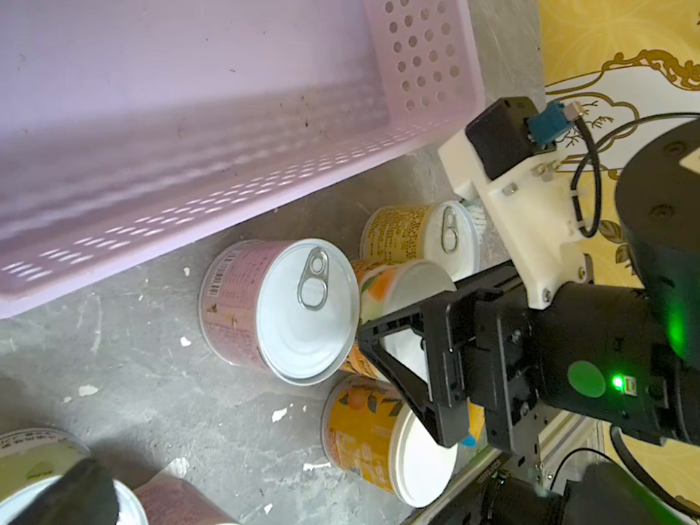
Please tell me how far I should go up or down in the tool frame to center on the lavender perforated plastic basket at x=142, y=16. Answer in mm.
up 56
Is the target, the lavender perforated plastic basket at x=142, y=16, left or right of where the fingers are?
left
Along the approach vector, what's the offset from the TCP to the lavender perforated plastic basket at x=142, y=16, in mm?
230
